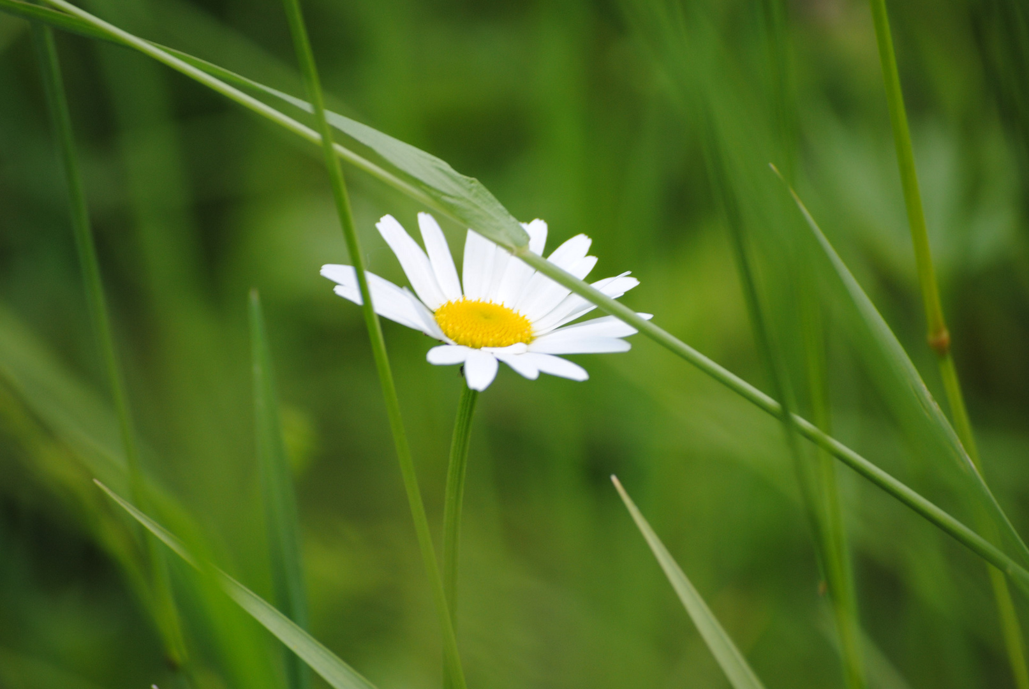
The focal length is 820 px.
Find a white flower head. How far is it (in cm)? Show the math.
Location: (491, 302)
Edge pixels: (324, 265), (629, 333)
Size in pixels = √((629 − 324)² + (333 − 265)²) = 312 px
Actual size ≈ 4.9 cm
Distance = focal length × actual size ÷ size in pixels = 820 × 4.9 ÷ 312 = 12.9 cm
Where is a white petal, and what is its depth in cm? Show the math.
Location: (383, 298)
Edge pixels: (322, 266), (443, 334)
Size in pixels = √((443 − 322)² + (334 − 266)²) = 139 px
Actual size ≈ 1.9 cm
Distance = focal length × actual size ÷ size in pixels = 820 × 1.9 ÷ 139 = 11.2 cm
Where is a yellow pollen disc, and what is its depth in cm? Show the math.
Location: (483, 324)
Edge pixels: (436, 316), (531, 331)
Size in pixels = √((531 − 436)² + (331 − 316)²) = 96 px
Actual size ≈ 1.5 cm
Distance = focal length × actual size ÷ size in pixels = 820 × 1.5 ÷ 96 = 12.8 cm
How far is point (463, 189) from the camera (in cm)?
9.4
